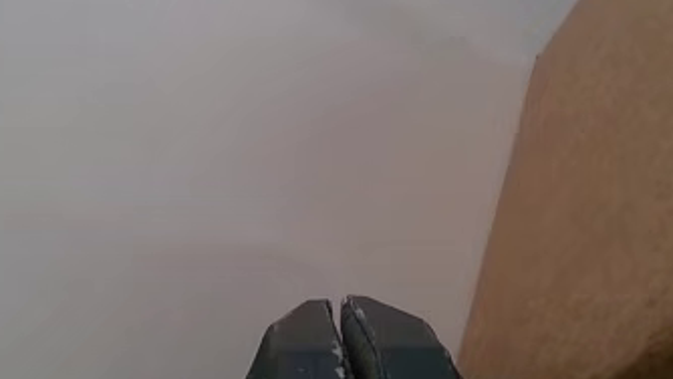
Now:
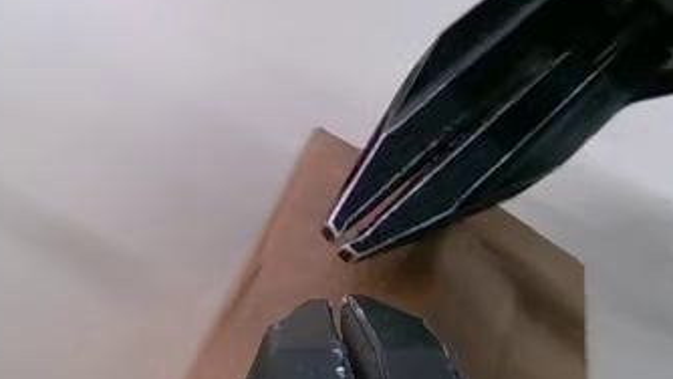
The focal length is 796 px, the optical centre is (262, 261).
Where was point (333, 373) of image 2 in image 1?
on the gripper
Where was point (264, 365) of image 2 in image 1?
on the gripper
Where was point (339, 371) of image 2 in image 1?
on the gripper
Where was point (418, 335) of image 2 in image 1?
on the gripper
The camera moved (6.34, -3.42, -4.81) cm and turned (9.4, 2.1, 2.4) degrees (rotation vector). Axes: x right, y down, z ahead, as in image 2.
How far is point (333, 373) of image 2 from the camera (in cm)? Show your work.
Same point in image 1: it moves with the camera, so can't triangulate
Depth by eye ≈ 7.4 cm
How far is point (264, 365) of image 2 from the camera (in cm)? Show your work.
Same point in image 1: it moves with the camera, so can't triangulate
Depth by eye ≈ 7.9 cm
